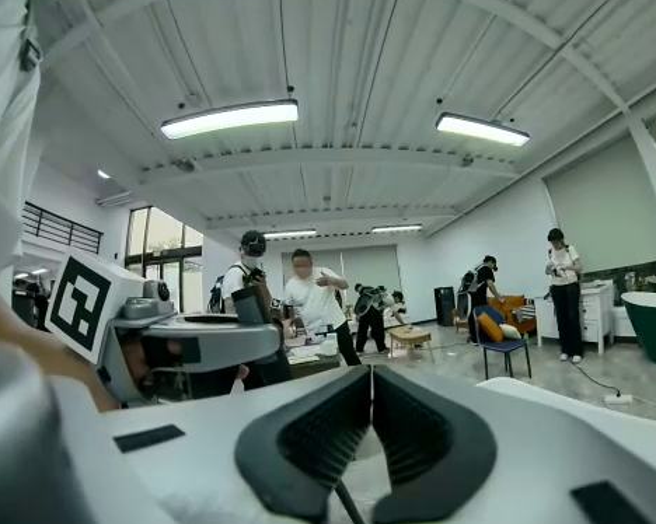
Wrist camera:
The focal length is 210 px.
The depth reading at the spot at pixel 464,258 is 14 ft.
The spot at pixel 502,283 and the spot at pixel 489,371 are 7 ft apart.
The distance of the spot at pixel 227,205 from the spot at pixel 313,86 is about 9 ft.
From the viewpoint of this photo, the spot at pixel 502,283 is 10 ft away.
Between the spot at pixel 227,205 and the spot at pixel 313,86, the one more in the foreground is the spot at pixel 313,86.
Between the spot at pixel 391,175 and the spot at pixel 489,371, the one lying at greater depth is the spot at pixel 391,175.
